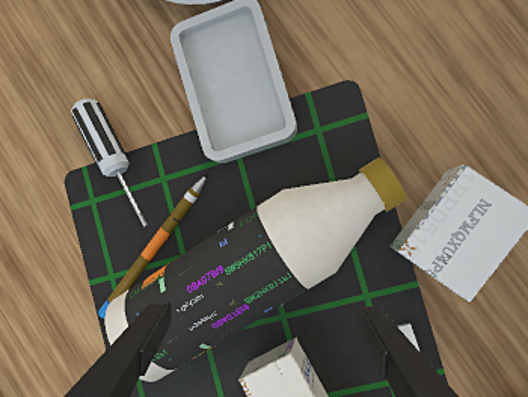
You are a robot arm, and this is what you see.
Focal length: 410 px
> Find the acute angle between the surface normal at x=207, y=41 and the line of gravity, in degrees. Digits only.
0
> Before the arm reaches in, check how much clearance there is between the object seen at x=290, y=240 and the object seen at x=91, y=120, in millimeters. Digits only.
36
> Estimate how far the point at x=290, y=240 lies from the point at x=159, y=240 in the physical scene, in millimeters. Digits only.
111
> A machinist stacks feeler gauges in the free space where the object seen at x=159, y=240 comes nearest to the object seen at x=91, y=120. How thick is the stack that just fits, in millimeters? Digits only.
8
